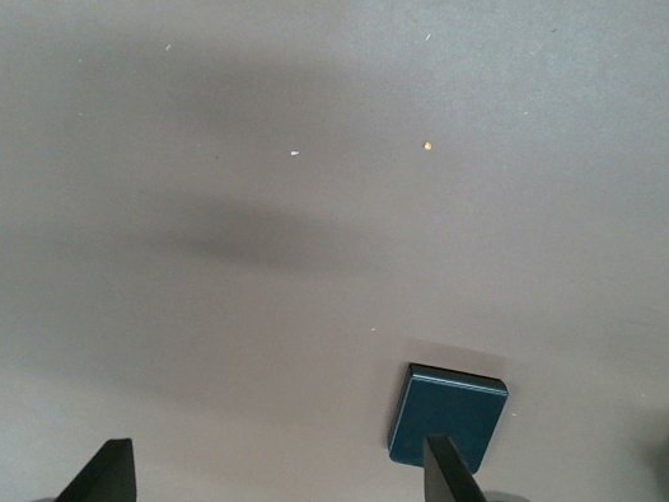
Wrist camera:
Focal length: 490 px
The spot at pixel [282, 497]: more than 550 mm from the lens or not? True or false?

false

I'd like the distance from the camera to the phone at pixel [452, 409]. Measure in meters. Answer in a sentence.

Along the camera's viewing axis, the phone at pixel [452, 409] is 0.357 m out.

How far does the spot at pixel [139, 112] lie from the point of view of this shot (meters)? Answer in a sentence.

Measured from the camera, the spot at pixel [139, 112] is 0.307 m away.

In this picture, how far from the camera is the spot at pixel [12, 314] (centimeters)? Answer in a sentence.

The distance between the lens and the spot at pixel [12, 314] is 36.8 cm.

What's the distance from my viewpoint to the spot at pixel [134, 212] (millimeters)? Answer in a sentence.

The spot at pixel [134, 212] lies at roughly 332 mm from the camera.

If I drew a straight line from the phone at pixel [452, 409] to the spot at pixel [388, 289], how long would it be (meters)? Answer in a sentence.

The segment joining the phone at pixel [452, 409] and the spot at pixel [388, 289] has a length of 0.103 m.

